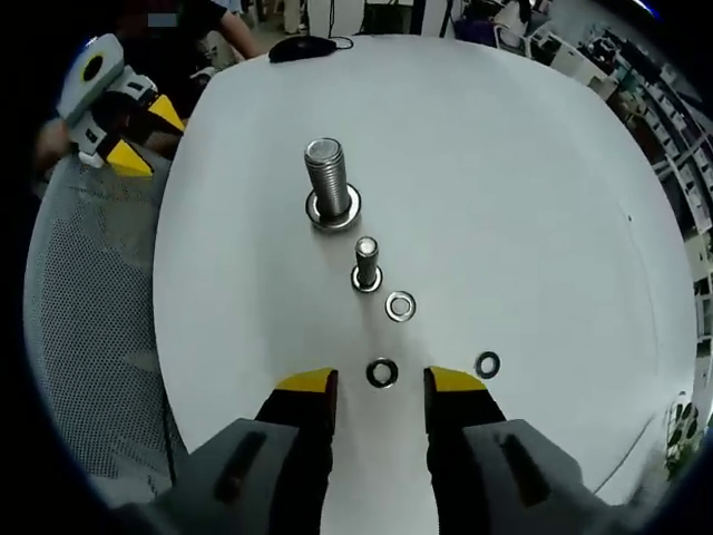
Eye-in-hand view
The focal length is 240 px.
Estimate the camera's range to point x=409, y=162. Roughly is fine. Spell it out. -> eighteen centimetres
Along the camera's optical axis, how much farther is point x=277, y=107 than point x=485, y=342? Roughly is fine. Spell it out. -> seven centimetres
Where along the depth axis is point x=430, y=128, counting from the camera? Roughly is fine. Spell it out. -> twenty centimetres
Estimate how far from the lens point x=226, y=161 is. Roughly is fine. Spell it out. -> eighteen centimetres
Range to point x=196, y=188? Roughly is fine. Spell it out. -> seventeen centimetres
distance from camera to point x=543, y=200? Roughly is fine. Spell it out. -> eighteen centimetres
